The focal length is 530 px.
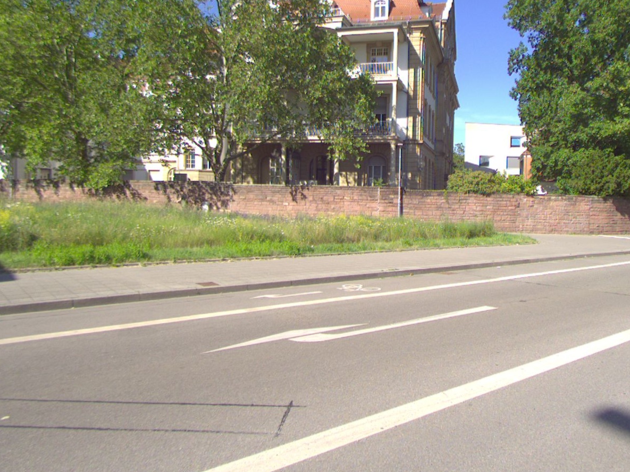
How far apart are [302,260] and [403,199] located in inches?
689

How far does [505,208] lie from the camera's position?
1166 inches

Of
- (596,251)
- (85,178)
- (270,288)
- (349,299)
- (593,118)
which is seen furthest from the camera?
(85,178)

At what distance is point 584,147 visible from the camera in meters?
32.1

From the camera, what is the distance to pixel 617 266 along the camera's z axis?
47.6 ft

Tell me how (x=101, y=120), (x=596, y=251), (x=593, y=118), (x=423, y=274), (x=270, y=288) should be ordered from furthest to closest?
(x=593, y=118) > (x=101, y=120) > (x=596, y=251) > (x=423, y=274) > (x=270, y=288)

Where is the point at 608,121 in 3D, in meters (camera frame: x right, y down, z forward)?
(17.62, -6.62, 30.36)

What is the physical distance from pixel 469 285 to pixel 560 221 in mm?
22676

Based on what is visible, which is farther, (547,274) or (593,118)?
(593,118)

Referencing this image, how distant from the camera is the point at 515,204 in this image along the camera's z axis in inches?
1166

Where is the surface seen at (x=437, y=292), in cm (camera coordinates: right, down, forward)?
(230, 102, 975)

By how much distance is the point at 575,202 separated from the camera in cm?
3034

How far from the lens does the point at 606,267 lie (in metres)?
14.2

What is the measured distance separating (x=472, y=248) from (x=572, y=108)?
69.6 ft

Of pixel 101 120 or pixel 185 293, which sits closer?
pixel 185 293

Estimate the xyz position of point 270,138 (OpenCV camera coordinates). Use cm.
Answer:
(-347, -752, 4224)

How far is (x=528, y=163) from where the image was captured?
65.8 meters

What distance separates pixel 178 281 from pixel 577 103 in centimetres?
3055

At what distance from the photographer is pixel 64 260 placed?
1103cm

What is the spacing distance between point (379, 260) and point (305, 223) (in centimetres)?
538

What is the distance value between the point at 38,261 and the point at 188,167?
6083cm

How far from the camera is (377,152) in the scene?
140 feet

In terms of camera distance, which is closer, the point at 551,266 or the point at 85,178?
the point at 551,266
